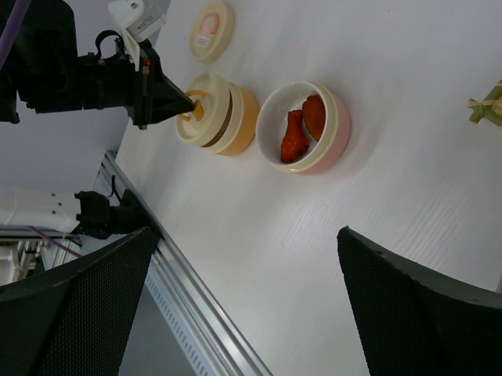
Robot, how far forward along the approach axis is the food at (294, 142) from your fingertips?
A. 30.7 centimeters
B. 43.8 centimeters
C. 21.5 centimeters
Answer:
C
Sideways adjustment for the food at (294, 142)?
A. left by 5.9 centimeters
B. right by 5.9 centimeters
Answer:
B
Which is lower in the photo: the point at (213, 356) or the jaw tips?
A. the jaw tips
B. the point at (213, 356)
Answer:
B
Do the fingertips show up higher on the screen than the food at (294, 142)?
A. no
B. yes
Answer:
A
